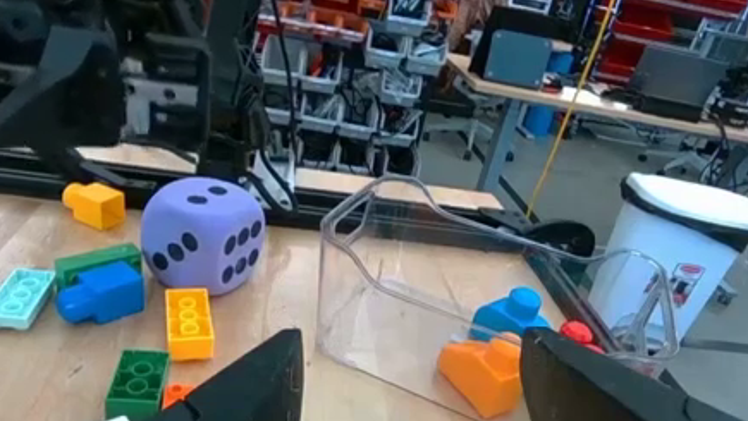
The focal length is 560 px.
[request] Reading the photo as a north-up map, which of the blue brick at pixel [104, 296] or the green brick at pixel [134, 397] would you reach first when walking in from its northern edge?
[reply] the blue brick
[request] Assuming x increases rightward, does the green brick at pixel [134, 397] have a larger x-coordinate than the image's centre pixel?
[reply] no
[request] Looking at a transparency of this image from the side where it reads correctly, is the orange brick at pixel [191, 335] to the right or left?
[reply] left
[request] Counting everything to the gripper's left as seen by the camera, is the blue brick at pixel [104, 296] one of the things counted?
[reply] yes
